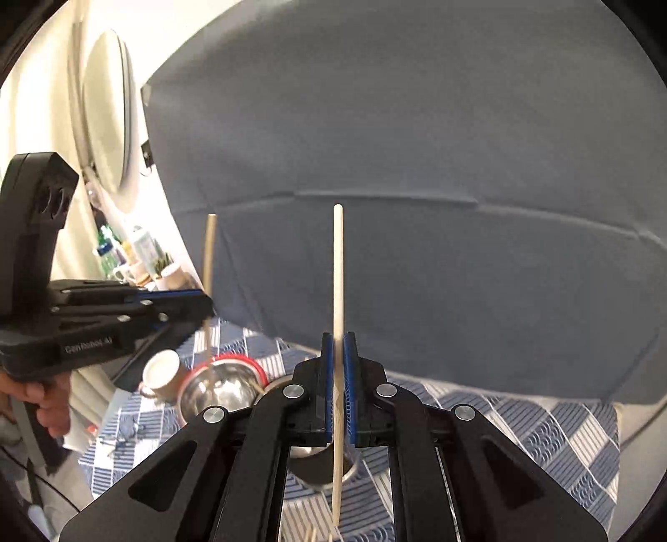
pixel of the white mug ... (161, 373)
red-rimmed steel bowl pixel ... (221, 386)
